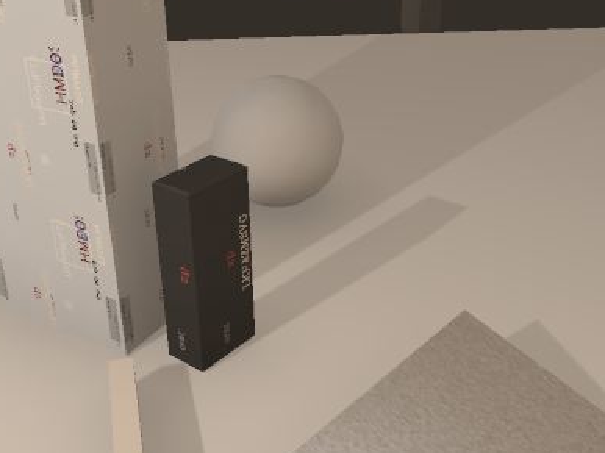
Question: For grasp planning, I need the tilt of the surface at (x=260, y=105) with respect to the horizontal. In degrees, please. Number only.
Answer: 38

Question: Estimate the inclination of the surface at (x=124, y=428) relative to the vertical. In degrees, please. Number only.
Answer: 90

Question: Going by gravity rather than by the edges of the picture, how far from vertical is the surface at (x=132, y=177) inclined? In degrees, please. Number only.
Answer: 0

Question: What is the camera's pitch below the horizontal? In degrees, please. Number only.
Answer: 28

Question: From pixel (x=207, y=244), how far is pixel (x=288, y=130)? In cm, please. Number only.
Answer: 12

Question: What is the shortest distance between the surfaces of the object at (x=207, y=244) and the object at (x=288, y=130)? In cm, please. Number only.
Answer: 8

